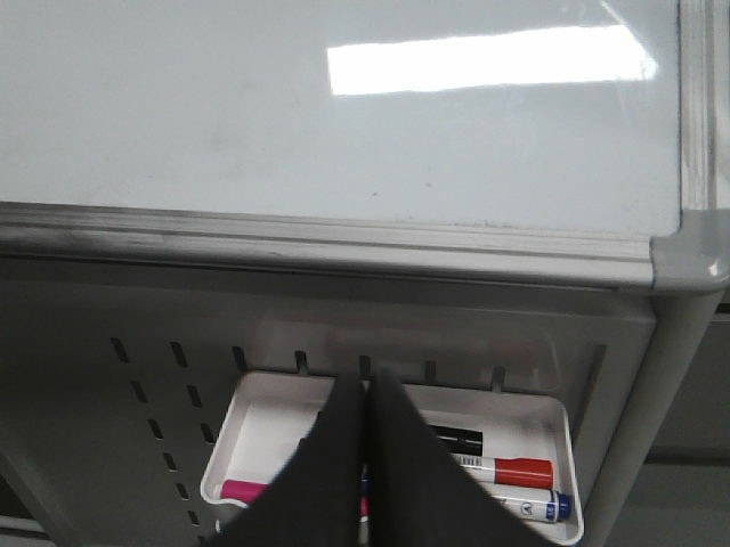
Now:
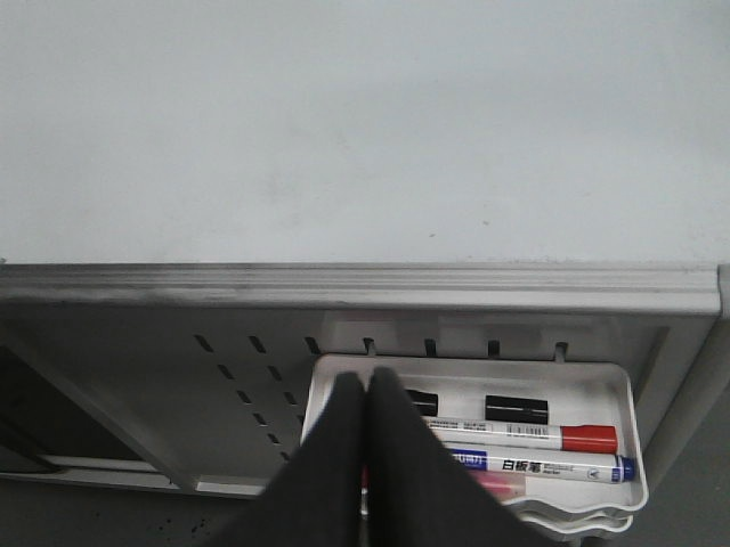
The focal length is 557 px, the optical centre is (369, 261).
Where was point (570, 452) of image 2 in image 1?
[504, 486]
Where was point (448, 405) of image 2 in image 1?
hidden
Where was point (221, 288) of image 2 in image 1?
[147, 234]
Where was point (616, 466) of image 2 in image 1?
[551, 502]
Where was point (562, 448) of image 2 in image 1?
[496, 481]
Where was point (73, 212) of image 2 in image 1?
[2, 148]
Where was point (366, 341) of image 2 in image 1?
[298, 355]
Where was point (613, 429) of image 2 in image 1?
[548, 463]
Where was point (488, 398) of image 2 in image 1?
hidden
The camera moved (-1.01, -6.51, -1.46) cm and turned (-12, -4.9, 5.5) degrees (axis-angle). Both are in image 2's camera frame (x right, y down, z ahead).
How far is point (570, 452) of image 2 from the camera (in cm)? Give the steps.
In image 1: (504, 486)
Lens distortion: small
With the camera's turn undone = (504, 486) rotated by (12, 4.9, -5.5) degrees = (561, 348)
Disparity in y = 348 - 452 = -104 px
Pixels from centre = 348 - 261 = 87 px
Depth = (focal length * move down - pixels from centre * move ahead) / disparity = (557 * (-6.51) - 87 * (-1.46)) / (-104) = (-3626.07 - (-127.02)) / (-104) = -3499.05 / (-104) = 33.6 cm
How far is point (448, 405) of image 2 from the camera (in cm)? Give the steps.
In image 1: hidden, so can't triangulate
Estimated depth: about 37.3 cm
